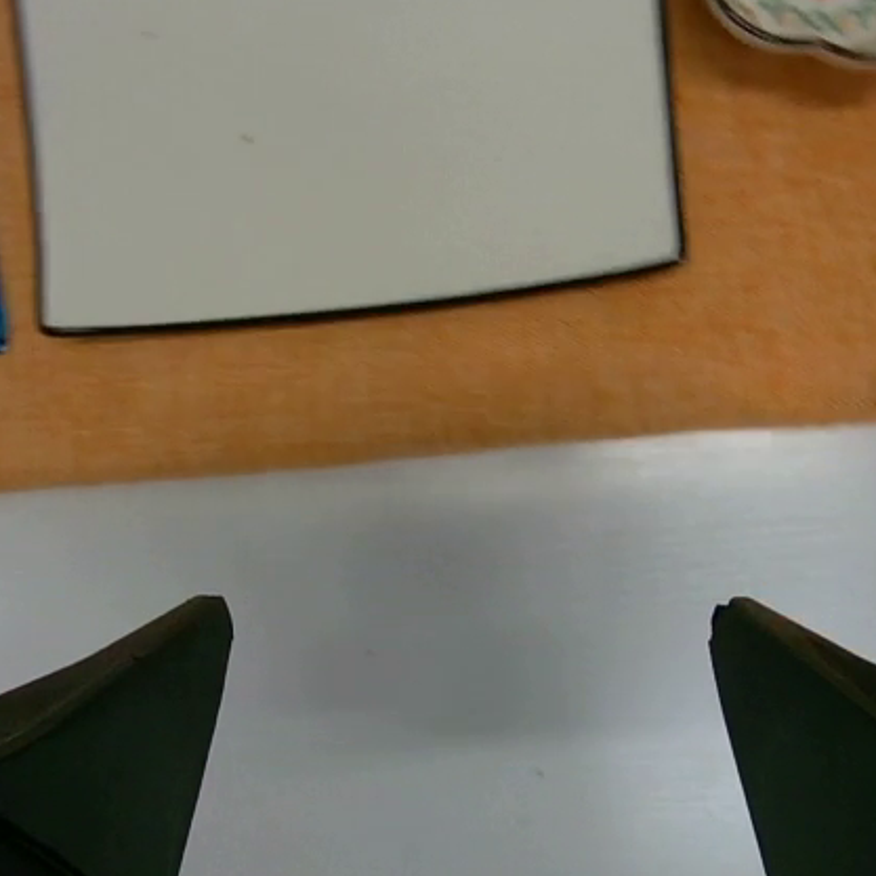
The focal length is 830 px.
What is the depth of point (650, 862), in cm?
30.4
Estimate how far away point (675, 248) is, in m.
0.254
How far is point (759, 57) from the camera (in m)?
0.268
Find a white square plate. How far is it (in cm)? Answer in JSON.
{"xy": [343, 146], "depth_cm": 27.4}
